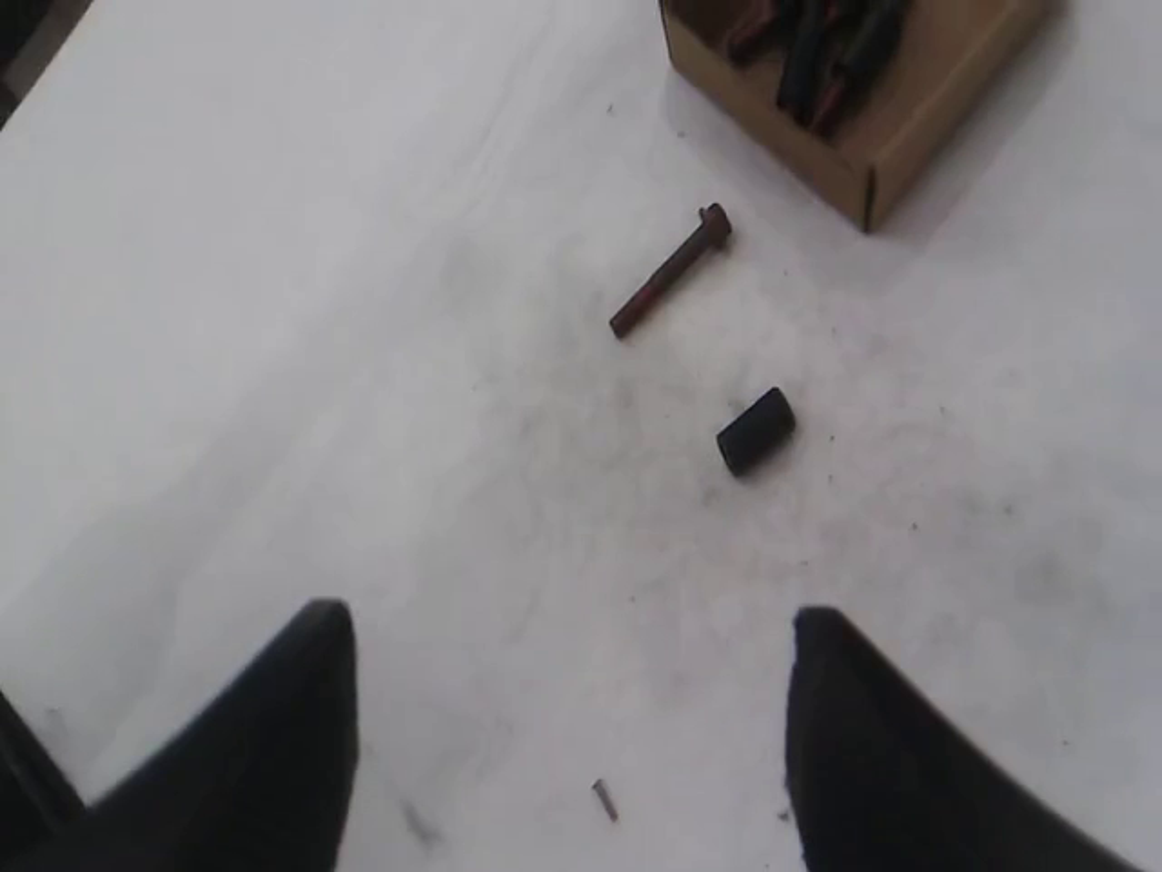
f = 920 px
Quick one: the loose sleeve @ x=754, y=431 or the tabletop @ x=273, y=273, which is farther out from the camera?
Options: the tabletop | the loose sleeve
the tabletop
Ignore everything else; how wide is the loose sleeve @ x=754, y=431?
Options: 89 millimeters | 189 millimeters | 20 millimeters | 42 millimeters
20 millimeters
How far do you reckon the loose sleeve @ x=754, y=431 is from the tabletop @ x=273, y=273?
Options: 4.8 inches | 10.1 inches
10.1 inches
